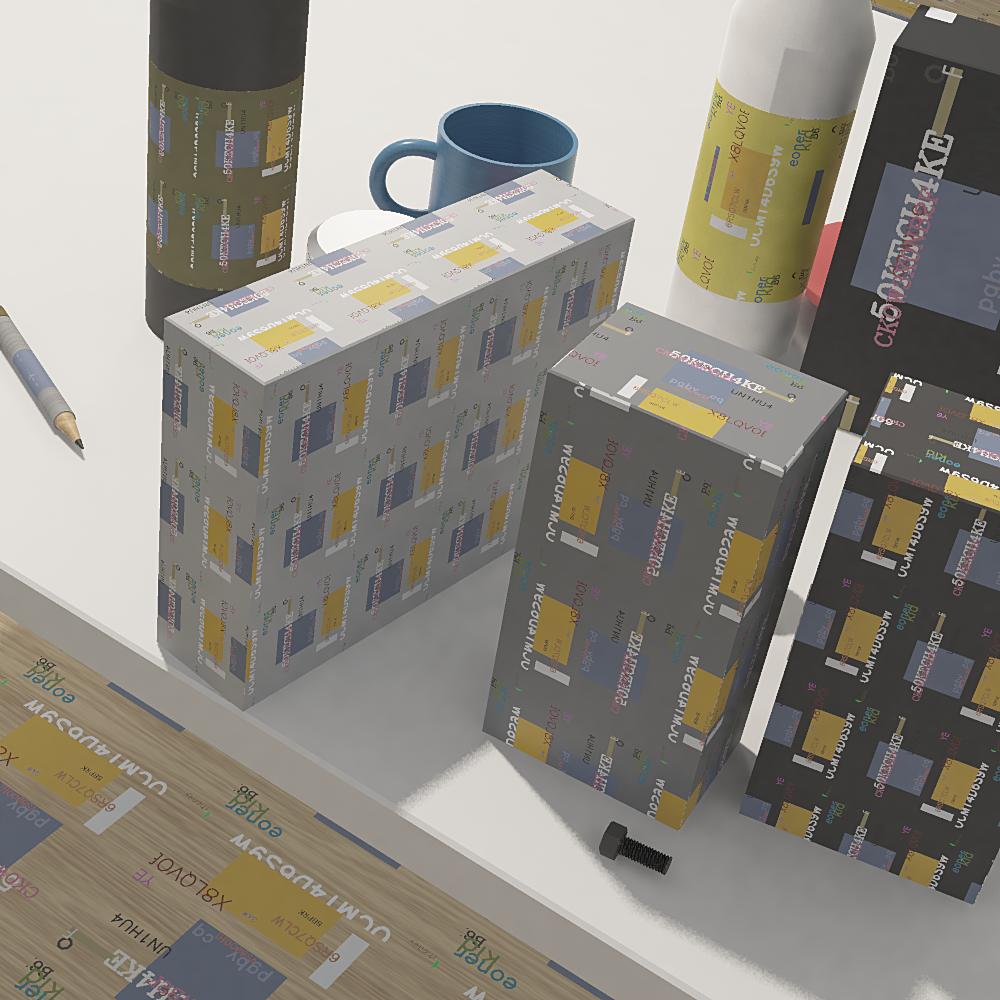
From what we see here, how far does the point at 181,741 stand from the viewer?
189.4 cm

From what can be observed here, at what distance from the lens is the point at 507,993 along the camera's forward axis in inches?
66.50

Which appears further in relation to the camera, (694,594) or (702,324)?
(702,324)

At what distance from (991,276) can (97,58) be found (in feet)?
2.095

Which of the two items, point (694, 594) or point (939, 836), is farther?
point (939, 836)

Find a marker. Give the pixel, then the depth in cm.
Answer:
[38,379], 85.6 cm

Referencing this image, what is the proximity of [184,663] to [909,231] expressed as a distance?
1.367 ft

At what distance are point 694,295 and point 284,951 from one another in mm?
967

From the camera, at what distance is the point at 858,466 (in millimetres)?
595

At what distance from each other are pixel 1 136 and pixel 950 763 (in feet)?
2.354

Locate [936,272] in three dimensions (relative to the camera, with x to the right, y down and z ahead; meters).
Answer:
(0.219, -0.114, 0.871)

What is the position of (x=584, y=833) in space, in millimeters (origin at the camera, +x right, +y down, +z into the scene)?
(33, 131, 683)

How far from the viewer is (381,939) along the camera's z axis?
1720mm

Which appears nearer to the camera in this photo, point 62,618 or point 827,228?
point 62,618

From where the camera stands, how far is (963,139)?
0.831 m

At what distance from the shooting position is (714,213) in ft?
3.073

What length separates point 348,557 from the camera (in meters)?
0.711

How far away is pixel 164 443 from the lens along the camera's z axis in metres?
0.671
